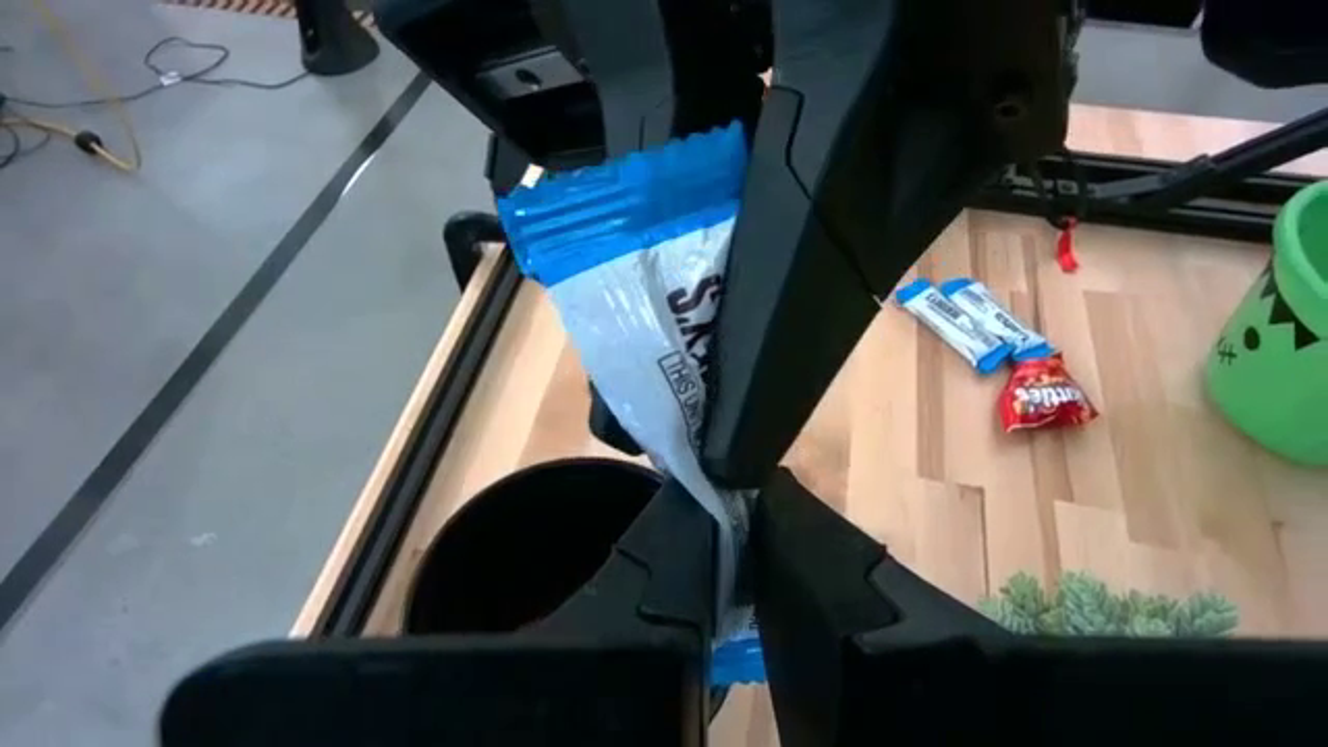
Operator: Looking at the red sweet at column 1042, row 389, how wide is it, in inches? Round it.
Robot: Something like 2 inches.
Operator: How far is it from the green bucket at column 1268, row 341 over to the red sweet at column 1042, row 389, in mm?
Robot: About 124 millimeters, straight-line.
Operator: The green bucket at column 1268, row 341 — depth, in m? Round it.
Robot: Approximately 0.40 meters.
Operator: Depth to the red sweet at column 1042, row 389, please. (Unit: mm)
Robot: About 451 millimeters.
